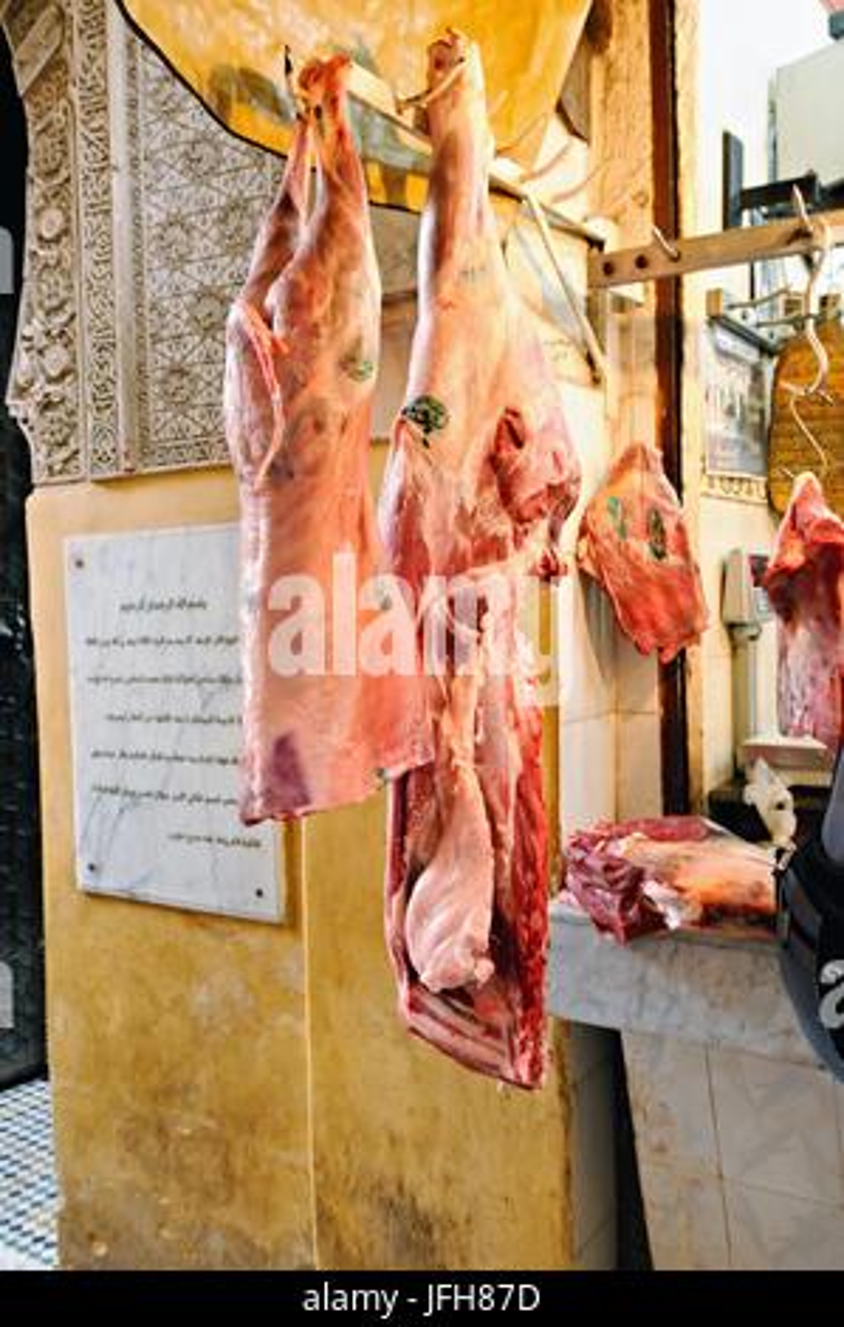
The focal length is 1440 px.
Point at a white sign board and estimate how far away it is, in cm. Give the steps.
Location: (162, 724)
Edges: (139, 535), (184, 907)
Size in pixels = √((184 - 139)² + (907 - 535)²) = 375 px
True size ≈ 61.2 cm
Distance from the camera = focal length · true size / size in pixels = 1440 · 61.2 / 375 = 235.0 cm
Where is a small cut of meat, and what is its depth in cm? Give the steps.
Location: (644, 554)
Edges: (622, 455), (670, 659)
Size in pixels = √((670 - 622)² + (659 - 455)²) = 210 px
True size ≈ 29.0 cm
Distance from the camera = focal length · true size / size in pixels = 1440 · 29.0 / 210 = 198.9 cm
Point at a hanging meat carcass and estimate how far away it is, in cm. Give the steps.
Location: (475, 557)
Edges: (458, 40), (475, 1065)
Size in pixels = √((475 - 458)² + (1065 - 40)²) = 1025 px
True size ≈ 108.1 cm
Distance from the camera = focal length · true size / size in pixels = 1440 · 108.1 / 1025 = 151.9 cm
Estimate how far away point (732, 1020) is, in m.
1.749
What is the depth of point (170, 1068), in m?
2.401
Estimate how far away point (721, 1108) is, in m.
1.892
